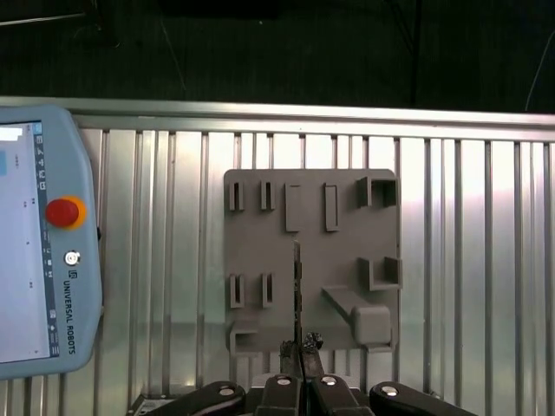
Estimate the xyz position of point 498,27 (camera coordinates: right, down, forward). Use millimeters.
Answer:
(834, -698, 1282)

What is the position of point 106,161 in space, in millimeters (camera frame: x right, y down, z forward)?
(-205, -60, 409)

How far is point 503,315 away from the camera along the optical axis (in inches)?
16.77

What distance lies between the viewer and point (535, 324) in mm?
428

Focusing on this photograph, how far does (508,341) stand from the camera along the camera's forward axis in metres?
0.425

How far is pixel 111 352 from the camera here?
0.400m

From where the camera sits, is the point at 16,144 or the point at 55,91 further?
the point at 55,91

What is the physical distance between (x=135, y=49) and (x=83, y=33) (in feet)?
0.604

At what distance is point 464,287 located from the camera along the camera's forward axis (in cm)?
42.4

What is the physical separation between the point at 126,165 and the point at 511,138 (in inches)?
18.95

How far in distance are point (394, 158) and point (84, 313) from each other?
0.399 meters

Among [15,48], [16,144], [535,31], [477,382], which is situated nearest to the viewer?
[16,144]

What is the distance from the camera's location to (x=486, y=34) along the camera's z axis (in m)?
1.277

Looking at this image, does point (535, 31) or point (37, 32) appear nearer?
point (37, 32)

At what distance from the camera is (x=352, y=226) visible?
41.4cm

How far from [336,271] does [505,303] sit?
0.221 meters

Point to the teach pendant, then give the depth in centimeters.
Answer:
(40, 251), 37.0 centimeters

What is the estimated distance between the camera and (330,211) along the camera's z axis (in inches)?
15.92
